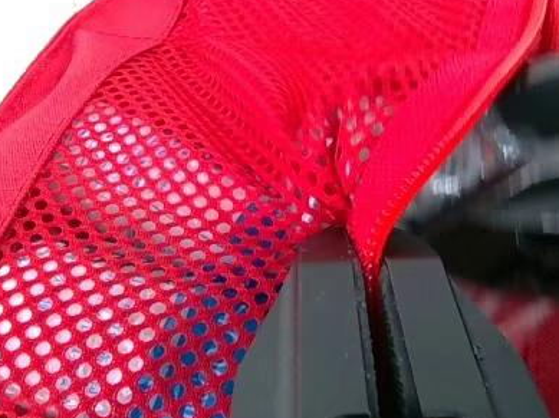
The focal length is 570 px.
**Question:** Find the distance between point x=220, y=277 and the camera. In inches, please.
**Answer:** 4.1in

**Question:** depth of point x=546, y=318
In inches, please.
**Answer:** 4.1in

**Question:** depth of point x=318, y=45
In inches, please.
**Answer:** 5.2in

